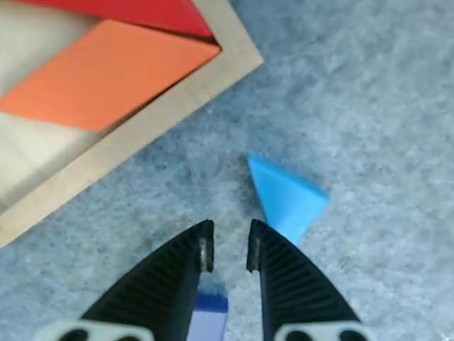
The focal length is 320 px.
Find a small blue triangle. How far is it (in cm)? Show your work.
Pixel: (292, 202)
Edges: (251, 174), (312, 221)
Size in the image = √((312 − 251)² + (221 − 174)²) = 77 px
Actual size ≈ 2.9 cm
Distance = focal length × actual size / size in the image = 320 × 2.9 / 77 = 12.1 cm
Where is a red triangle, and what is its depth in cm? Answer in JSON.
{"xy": [179, 15], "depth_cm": 9.2}
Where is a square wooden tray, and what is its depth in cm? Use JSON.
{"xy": [50, 163], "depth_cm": 12.0}
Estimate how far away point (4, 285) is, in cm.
13.9
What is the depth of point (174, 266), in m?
0.097
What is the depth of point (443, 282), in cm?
14.6
